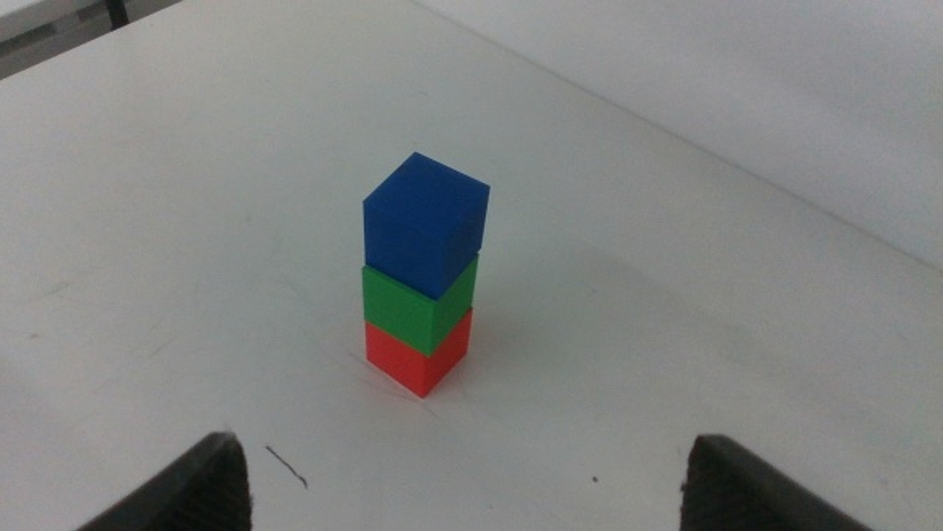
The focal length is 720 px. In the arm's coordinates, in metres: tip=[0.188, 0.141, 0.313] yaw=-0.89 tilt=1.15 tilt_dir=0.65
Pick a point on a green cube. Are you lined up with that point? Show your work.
Green cube: at (417, 318)
Spot straight below the gripper: below the image
Gap right in the image ≈ -0.002 m
Gap up in the image ≈ 0.227 m
Image right, in the arm's axes = (cos(yaw), sin(yaw)) = (cos(-0.89), sin(-0.89)) = (0.629, -0.777)
Image up, in the arm's axes = (-sin(yaw), cos(yaw)) = (0.777, 0.629)
Move = gap right × image right + gap up × image up = -0.002 × (0.629, -0.777) + 0.227 × (0.777, 0.629) = (0.175, 0.144) m
Goal = tip + move = (0.188, 0.141) + (0.175, 0.144) = (0.363, 0.285) m
Length of the move = √(0.175² + 0.144²) = 0.227 m
Lined up (within 0.02 m)? 0.227 ≥ 0.02, so no
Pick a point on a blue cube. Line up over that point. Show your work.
Blue cube: at (424, 209)
Spot straight below the gripper: below the image
Gap right in the image ≈ -0.002 m
Gap up in the image ≈ 0.239 m
Image right, in the arm's axes = (cos(yaw), sin(yaw)) = (cos(-0.89), sin(-0.89)) = (0.629, -0.777)
Image up, in the arm's axes = (-sin(yaw), cos(yaw)) = (0.777, 0.629)
Move = gap right × image right + gap up × image up = -0.002 × (0.629, -0.777) + 0.239 × (0.777, 0.629) = (0.184, 0.152) m
Goal = tip + move = (0.188, 0.141) + (0.184, 0.152) = (0.372, 0.293) m
Length of the move = √(0.184² + 0.152²) = 0.239 m
Lined up before moving (within 0.02 m)? 0.239 ≥ 0.02, so no
